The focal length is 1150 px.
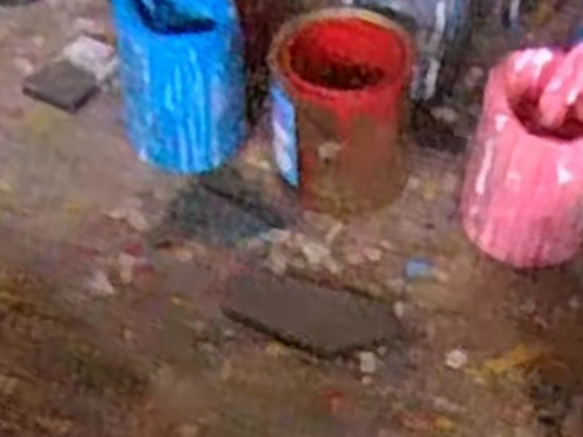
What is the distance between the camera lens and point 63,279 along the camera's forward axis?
90.1cm

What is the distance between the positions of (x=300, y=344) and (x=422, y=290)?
10.4cm

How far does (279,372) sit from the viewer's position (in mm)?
837

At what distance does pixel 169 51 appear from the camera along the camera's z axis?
893 mm

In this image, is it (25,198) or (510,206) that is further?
(25,198)

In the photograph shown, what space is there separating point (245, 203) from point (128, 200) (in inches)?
3.86

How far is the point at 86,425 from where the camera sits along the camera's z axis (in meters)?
0.81

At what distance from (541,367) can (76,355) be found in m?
0.34

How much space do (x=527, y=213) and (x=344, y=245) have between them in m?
0.15

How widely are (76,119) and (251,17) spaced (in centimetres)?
17.8

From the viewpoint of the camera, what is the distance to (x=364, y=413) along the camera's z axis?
2.667ft

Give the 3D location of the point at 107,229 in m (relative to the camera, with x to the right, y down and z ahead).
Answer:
(-0.148, 0.009, 0.935)

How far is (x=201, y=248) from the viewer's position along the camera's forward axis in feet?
3.00

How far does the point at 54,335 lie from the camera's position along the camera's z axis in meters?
0.87

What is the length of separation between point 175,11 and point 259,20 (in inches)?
5.66

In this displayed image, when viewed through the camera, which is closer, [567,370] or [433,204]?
[567,370]

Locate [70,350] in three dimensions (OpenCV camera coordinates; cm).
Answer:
(-16.4, 9.9, 85.6)

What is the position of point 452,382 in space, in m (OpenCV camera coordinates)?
(0.117, 0.119, 0.826)

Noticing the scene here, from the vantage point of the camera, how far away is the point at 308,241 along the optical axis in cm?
90.6

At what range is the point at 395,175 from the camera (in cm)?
92.3

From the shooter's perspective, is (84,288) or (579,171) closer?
(579,171)
